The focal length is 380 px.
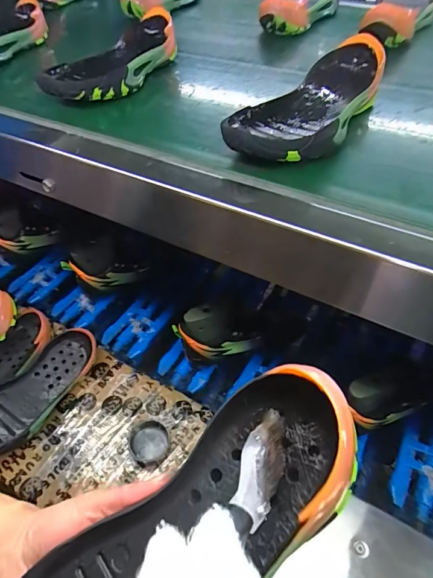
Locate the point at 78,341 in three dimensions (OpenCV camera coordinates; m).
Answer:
(-0.240, 0.092, 0.656)

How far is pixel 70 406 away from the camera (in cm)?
62.5

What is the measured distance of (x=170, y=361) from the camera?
703 mm

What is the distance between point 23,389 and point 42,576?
435 mm

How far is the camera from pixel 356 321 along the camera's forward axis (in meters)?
0.728

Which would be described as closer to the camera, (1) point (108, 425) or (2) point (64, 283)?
(1) point (108, 425)

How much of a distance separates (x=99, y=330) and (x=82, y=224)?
25.9 centimetres

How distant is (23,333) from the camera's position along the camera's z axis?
691 millimetres

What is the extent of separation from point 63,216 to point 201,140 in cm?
55.1

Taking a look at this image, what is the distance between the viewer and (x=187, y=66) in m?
0.592

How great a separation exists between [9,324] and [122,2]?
0.612 meters

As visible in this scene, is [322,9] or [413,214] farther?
[322,9]

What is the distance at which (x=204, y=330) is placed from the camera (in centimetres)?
63.4

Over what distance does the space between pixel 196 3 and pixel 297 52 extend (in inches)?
13.06

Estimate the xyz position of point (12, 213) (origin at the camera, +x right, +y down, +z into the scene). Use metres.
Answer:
(-0.471, -0.175, 0.867)

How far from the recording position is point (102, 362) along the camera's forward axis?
26.36 inches

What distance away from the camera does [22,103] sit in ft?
1.782

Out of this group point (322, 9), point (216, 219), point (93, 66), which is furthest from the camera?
point (322, 9)

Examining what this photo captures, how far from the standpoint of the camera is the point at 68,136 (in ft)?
1.454

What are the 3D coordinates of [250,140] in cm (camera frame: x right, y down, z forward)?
(3.2, -14.1, 35.6)

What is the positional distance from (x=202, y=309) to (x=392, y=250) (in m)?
0.373

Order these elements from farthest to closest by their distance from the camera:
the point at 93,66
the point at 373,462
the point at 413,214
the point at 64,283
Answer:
the point at 64,283
the point at 373,462
the point at 93,66
the point at 413,214

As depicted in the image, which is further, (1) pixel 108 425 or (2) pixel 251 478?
(1) pixel 108 425
